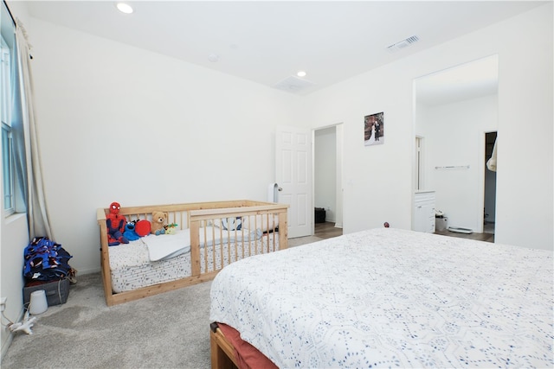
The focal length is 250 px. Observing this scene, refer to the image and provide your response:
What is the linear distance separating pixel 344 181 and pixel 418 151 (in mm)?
2397

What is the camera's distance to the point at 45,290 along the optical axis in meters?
2.01

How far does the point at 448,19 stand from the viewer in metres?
2.50

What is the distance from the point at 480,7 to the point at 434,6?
0.44m

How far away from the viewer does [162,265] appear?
229cm

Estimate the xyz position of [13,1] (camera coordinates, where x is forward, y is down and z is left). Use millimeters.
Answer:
(2076, -1542, 2214)

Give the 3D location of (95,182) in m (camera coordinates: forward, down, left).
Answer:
(2.84, -0.02, 2.08)

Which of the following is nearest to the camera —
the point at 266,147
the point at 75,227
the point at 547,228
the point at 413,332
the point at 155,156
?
the point at 413,332

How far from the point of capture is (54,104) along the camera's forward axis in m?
2.63

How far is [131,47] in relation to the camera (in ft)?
10.00

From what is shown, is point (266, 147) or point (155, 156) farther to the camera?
point (266, 147)

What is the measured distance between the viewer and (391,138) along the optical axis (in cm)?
348

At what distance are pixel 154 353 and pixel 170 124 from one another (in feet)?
8.83

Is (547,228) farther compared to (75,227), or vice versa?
(75,227)

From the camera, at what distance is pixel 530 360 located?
0.60 metres

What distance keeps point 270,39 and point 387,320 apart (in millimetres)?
3007

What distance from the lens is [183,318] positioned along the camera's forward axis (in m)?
1.87

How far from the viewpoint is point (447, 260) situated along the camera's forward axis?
1327 mm

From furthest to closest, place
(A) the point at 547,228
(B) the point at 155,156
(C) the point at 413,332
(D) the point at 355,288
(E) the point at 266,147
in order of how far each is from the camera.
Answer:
(E) the point at 266,147 → (B) the point at 155,156 → (A) the point at 547,228 → (D) the point at 355,288 → (C) the point at 413,332

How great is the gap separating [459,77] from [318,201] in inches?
148

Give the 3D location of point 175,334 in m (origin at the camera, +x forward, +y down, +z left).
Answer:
(1.67, 1.02, 0.69)

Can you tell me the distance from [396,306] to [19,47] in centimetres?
309

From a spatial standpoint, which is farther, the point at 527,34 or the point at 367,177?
the point at 367,177
